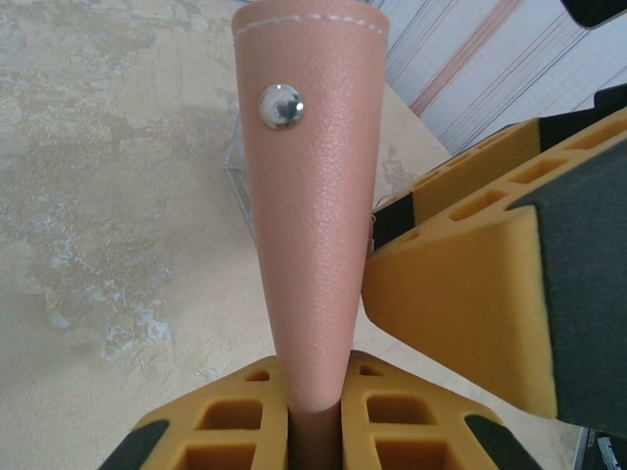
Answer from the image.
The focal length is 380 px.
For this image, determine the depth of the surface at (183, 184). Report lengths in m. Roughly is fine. 0.32m
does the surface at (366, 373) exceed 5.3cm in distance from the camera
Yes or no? Yes
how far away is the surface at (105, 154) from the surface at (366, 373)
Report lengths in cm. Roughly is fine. 29cm
